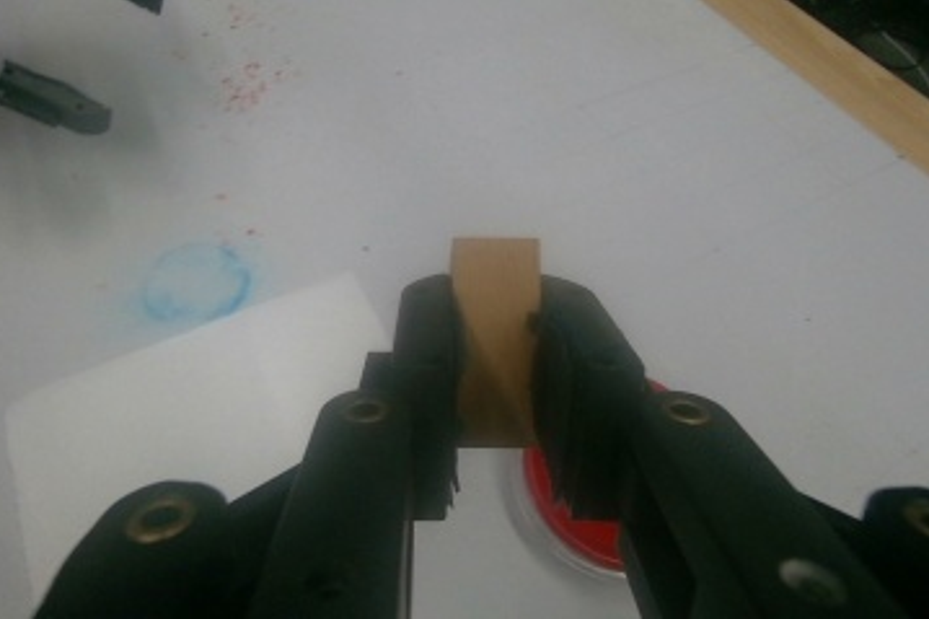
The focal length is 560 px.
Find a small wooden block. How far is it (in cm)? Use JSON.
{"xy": [495, 262], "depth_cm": 9.6}
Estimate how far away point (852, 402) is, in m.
0.25
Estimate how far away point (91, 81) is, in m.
0.33
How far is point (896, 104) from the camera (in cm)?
38.6
